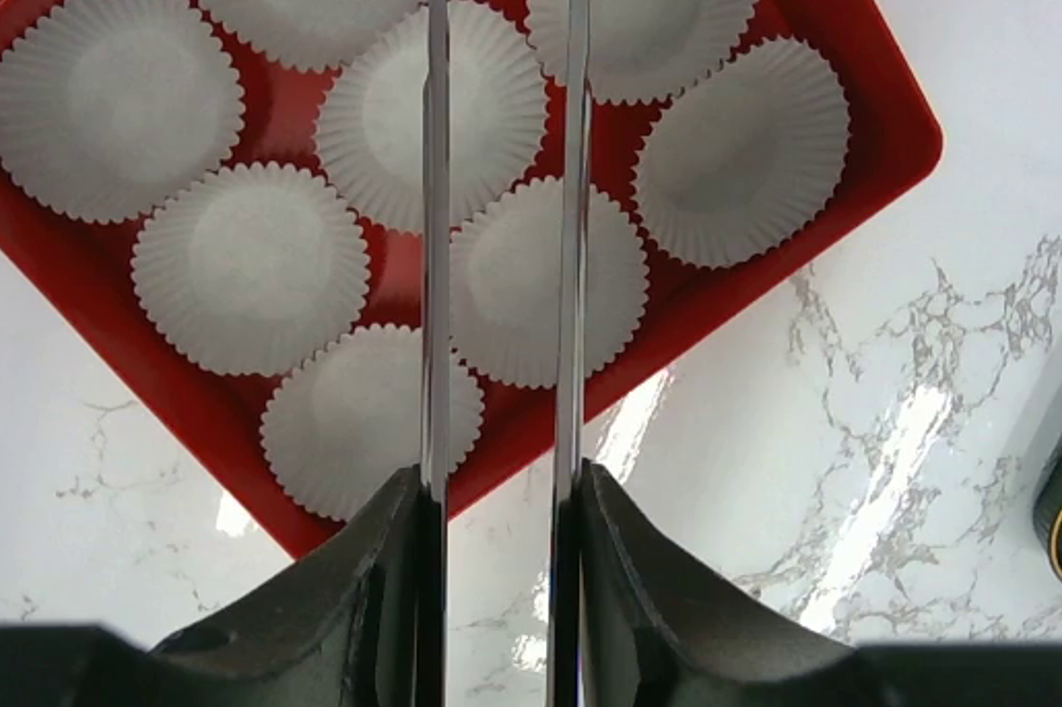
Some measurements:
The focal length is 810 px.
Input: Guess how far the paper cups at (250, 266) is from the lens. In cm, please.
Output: ~27 centimetres
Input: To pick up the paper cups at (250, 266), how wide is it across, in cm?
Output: ~8 centimetres
